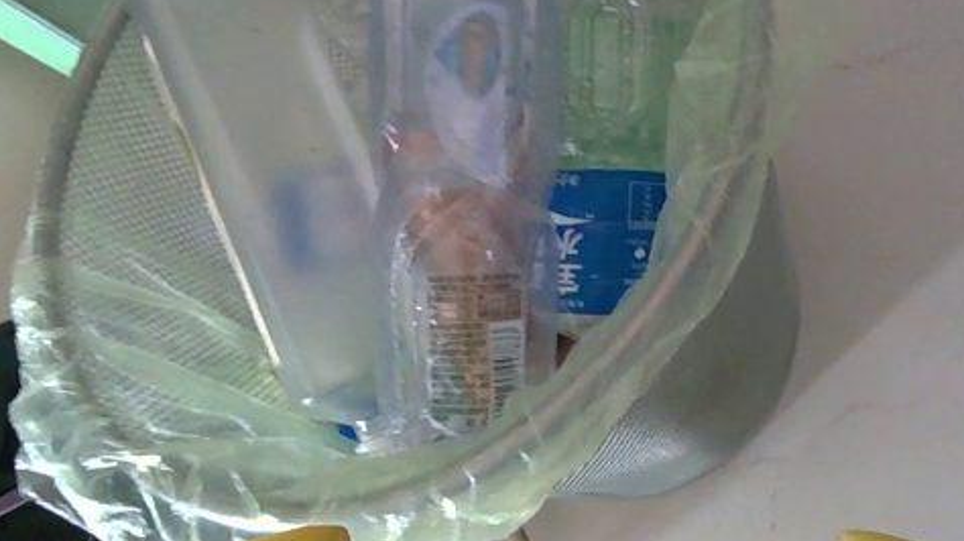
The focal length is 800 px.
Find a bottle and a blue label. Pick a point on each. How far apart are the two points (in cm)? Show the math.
Bottle: pixel (464, 57), depth ≈ 22.9 cm
Blue label: pixel (605, 210), depth ≈ 25.4 cm
Difference across the image ≈ 5.8 cm
Depth difference = 25.4 - 22.9 = 2.5 cm
Straight-line distance = sqrt(difference across the image^2 + depth difference^2) = sqrt(5.8^2 + 2.5^2) = 6.3 cm
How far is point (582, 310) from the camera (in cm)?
25.5
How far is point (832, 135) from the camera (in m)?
0.482
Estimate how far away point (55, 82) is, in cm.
75.5
